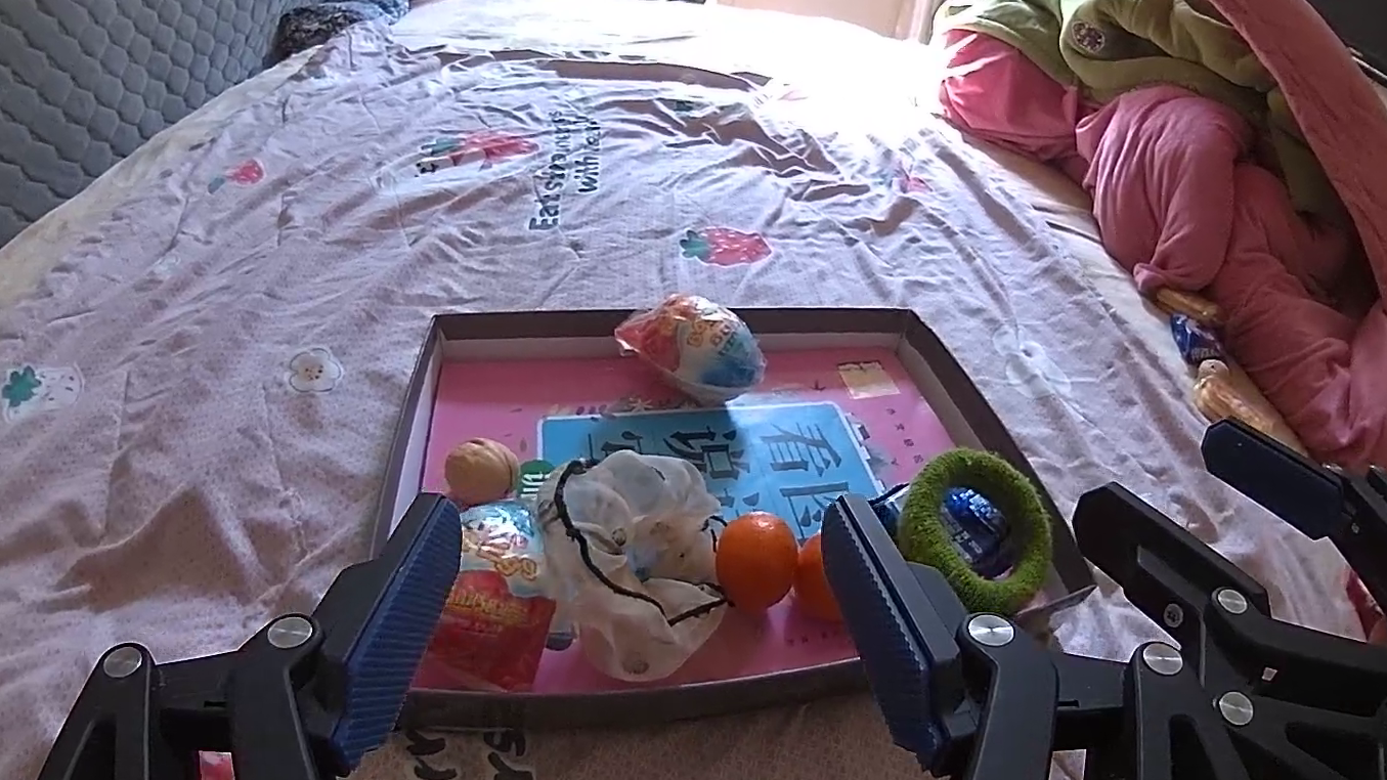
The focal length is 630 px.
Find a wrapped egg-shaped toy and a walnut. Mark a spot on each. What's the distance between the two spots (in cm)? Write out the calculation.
Wrapped egg-shaped toy: at (693, 347), depth ~ 32.3 cm
Walnut: at (482, 467), depth ~ 26.8 cm
Gap in the image plane ~ 10.9 cm
Depth gap = 32.3 - 26.8 = 5.5 cm
Total distance = sqrt(gap in the image plane**2 + depth gap**2) = sqrt(10.9**2 + 5.5**2) = 12.2 cm
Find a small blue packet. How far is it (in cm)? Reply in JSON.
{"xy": [969, 521], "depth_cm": 25.0}
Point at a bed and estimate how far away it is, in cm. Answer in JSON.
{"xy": [268, 270], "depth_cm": 40.1}
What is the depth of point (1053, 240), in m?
0.582
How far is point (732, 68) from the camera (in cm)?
87.9
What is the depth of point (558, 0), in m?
1.449
